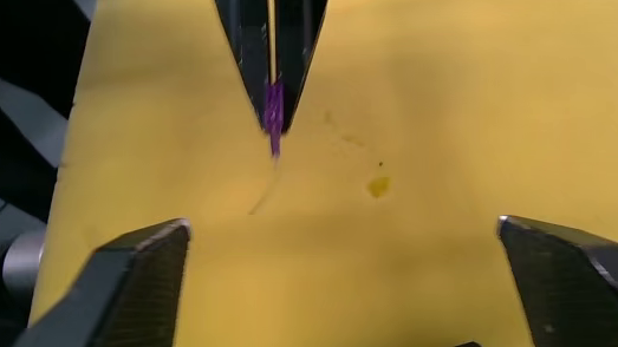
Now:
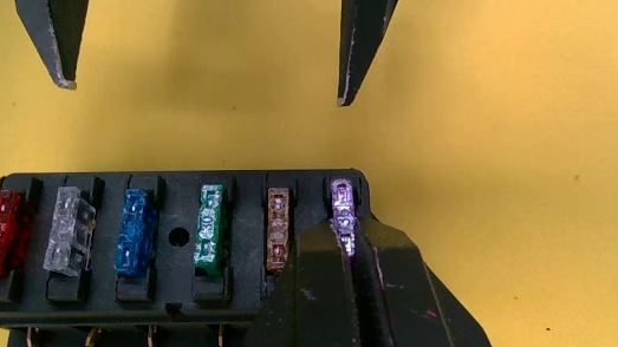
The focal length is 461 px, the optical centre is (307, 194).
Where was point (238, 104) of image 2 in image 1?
[376, 306]
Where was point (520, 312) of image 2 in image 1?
out of view
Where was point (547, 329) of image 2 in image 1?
out of view
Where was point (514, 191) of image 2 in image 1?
hidden
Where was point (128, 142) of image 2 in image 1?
out of view
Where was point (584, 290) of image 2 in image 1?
out of view
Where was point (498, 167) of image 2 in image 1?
hidden
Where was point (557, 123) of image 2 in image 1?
hidden
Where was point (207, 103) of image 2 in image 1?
[354, 310]
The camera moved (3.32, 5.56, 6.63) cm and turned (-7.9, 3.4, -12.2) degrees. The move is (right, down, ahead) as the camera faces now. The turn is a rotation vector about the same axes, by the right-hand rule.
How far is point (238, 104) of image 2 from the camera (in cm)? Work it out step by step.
Match in image 1: (376, 306)
Lens distortion: small
With the camera's turn undone = (376, 306) rotated by (7.9, -3.4, 12.2) degrees = (329, 249)
Shift in y = 249 - 104 = 145 px
Pixels from centre = 249 - 194 = 55 px
Depth = (focal length * move down - pixels from centre * move ahead) / shift = (461 * 5.56 - 55 * 6.63) / 145 = (2563.16 - 364.65) / 145 = 2198.51 / 145 = 15.2 cm
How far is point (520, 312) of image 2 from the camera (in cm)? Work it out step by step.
Match in image 1: out of view, so can't triangulate
Depth ~ 12.7 cm
